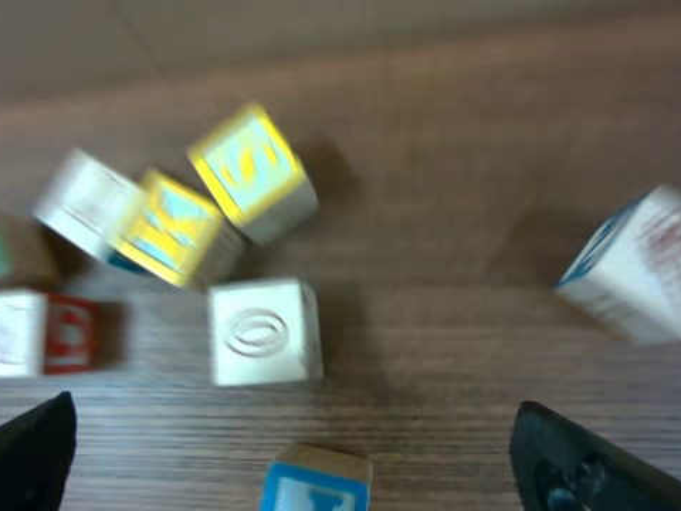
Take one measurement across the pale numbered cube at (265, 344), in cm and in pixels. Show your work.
Real size ≈ 3.2 cm
Opposite edges: (260, 279), (268, 381)
Apparent size = sqrt((268 - 260)^2 + (381 - 279)^2) = 102 px
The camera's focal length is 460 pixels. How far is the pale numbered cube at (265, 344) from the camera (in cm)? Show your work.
Depth = focal length * real size / apparent size = 460 * 3.2 / 102 = 14.4 cm
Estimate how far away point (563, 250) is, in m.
0.163
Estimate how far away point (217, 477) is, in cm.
16.8
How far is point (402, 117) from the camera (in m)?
0.185
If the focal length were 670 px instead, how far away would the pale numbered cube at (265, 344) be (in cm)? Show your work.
Depth = focal length * real size / apparent size = 670 * 3.2 / 102 = 21.0 cm
